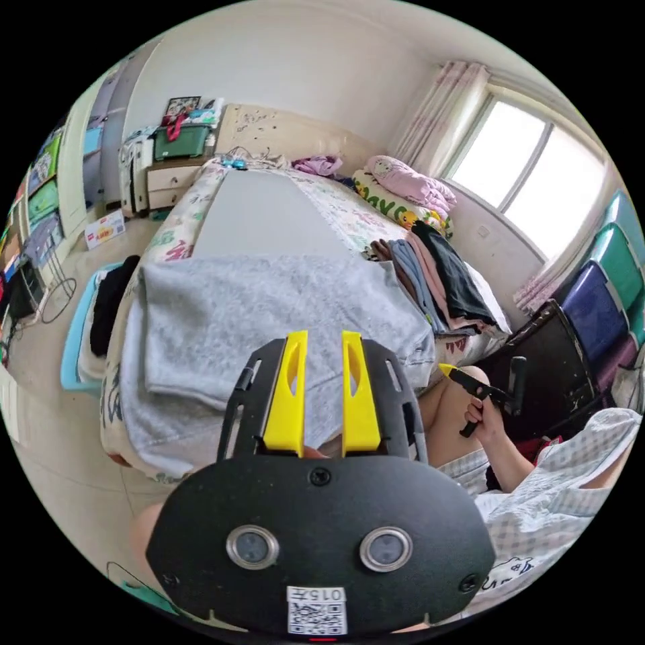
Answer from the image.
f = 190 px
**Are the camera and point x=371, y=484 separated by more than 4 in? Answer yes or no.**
No

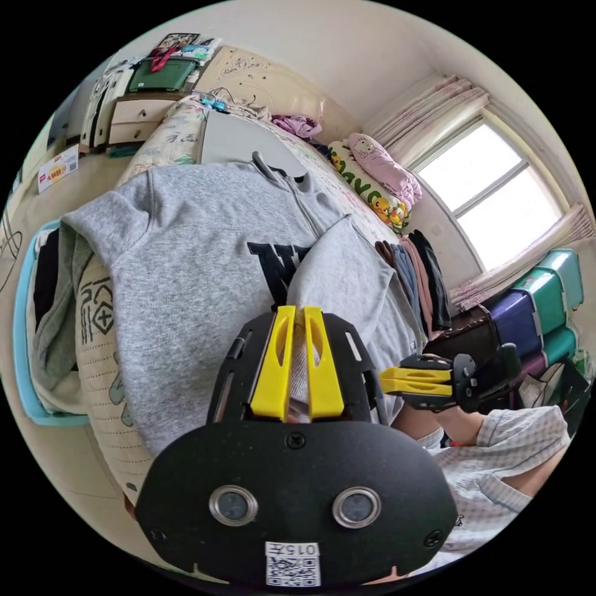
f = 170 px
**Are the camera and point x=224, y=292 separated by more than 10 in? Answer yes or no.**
No

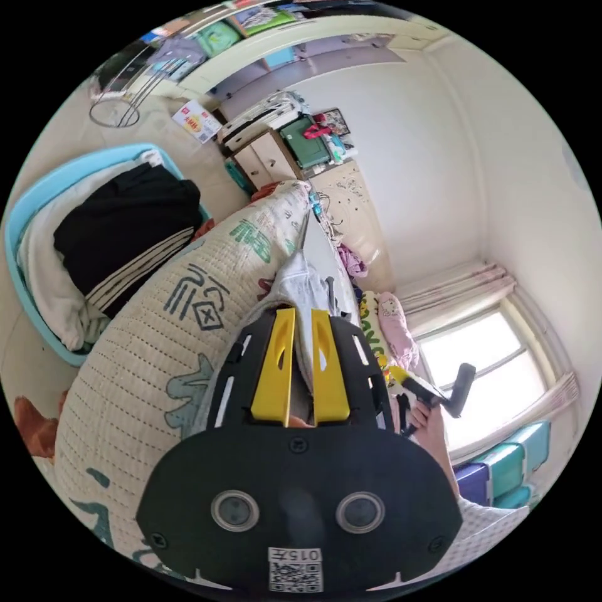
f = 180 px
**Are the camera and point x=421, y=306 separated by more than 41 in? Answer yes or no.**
Yes

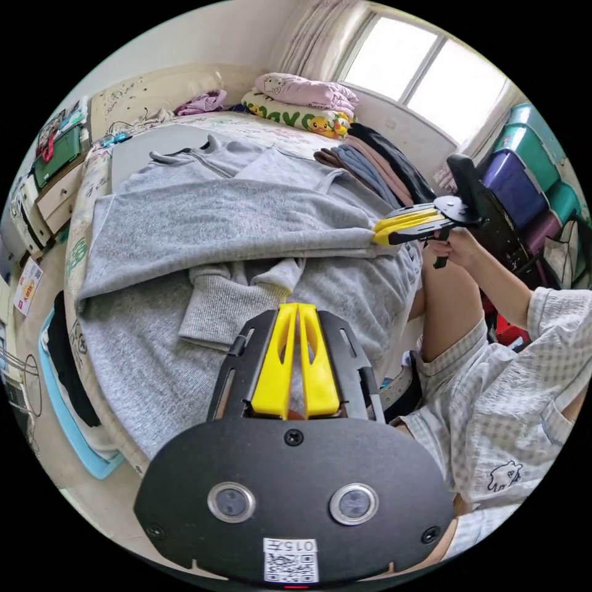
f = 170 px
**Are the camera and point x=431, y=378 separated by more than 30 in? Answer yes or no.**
No

